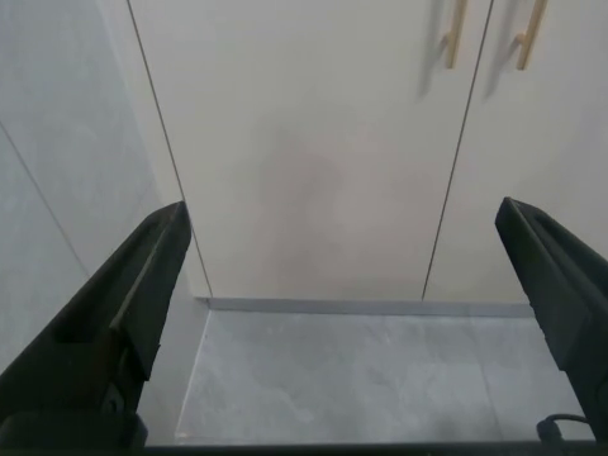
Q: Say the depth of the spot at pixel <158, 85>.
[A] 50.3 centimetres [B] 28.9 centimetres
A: [A] 50.3 centimetres
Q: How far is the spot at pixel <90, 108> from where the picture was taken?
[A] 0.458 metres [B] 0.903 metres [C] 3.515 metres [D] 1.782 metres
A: [A] 0.458 metres
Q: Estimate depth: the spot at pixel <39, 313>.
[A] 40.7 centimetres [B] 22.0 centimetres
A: [A] 40.7 centimetres
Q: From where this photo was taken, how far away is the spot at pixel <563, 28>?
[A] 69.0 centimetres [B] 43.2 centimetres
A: [B] 43.2 centimetres
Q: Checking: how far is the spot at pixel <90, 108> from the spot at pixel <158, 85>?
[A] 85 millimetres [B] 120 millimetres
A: [A] 85 millimetres
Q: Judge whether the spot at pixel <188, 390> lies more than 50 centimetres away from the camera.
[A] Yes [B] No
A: [A] Yes
